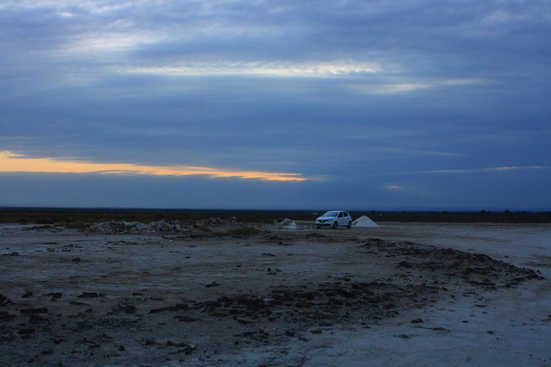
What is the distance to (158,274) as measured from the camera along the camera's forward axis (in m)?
15.6

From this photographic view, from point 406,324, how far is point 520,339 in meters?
1.86

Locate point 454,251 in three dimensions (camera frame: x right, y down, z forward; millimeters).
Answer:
(7146, 2704, 21812)

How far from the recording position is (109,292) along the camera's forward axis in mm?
12117

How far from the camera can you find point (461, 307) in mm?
11594

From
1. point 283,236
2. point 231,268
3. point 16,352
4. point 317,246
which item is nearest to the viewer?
point 16,352

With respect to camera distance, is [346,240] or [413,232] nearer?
[346,240]

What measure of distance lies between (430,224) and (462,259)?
56.7 meters

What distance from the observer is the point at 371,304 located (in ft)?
37.2

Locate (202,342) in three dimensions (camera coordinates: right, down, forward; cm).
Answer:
(-108, 236, 811)

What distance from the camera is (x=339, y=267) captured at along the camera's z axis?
18078mm

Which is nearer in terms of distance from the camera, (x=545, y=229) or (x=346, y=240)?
(x=346, y=240)

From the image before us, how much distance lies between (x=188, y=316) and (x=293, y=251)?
48.2 feet

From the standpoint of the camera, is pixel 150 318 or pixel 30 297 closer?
pixel 150 318

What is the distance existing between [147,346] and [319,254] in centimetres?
1559

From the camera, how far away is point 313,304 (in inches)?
431

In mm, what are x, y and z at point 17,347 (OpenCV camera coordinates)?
(-3559, 2259, 7539)

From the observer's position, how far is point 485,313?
10898 mm

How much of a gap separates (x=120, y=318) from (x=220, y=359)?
277 centimetres

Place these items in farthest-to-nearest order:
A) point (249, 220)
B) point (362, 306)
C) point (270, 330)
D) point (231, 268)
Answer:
point (249, 220), point (231, 268), point (362, 306), point (270, 330)

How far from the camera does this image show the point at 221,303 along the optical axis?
35.1ft

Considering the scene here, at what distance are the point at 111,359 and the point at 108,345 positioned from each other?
0.67m

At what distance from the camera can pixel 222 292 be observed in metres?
12.3
